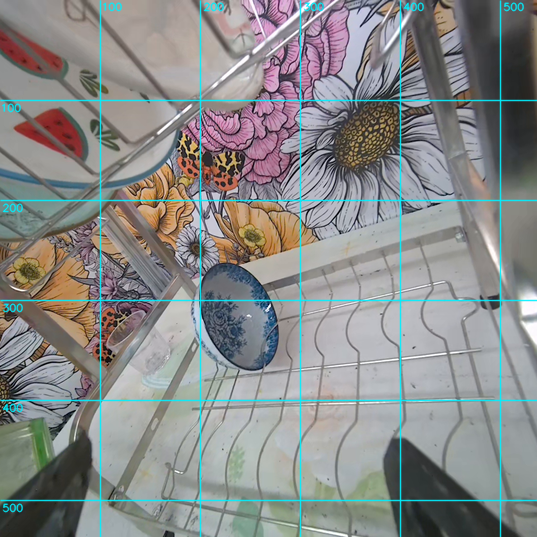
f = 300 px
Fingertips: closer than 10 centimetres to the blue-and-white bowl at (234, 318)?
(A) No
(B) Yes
(A) No
